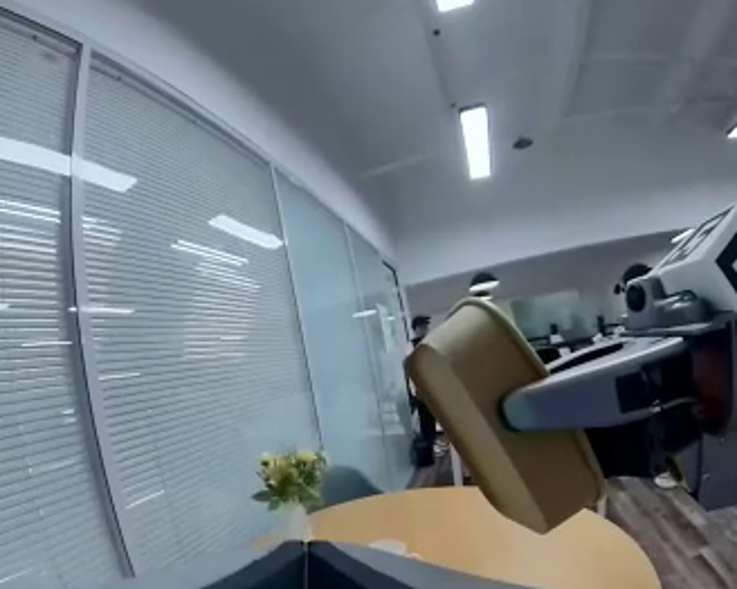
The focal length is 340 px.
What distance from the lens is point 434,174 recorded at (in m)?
4.51

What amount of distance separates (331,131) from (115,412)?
3304 millimetres

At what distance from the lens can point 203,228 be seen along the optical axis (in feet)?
3.83

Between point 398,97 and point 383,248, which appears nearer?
point 398,97

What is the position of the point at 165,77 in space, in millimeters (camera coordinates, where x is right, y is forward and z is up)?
(-740, 1137, 903)

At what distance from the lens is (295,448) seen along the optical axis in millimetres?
1321

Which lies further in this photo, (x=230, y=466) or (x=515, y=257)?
(x=515, y=257)

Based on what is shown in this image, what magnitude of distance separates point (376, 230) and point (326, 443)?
2.87m

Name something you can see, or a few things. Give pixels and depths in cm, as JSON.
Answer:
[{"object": "container", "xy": [481, 385], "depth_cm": 19.2}]

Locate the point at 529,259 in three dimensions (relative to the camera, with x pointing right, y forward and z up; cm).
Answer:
(210.4, 449.1, 50.5)

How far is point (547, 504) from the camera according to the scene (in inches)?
6.69

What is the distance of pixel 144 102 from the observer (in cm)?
103.7

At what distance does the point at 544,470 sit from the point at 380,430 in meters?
2.43

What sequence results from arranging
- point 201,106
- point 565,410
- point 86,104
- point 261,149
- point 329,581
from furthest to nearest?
1. point 261,149
2. point 201,106
3. point 86,104
4. point 565,410
5. point 329,581

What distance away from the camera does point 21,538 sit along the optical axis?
317 mm

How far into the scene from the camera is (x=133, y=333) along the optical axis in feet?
2.49

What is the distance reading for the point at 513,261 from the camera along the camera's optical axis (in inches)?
176.75

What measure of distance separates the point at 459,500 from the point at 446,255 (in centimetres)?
390.8
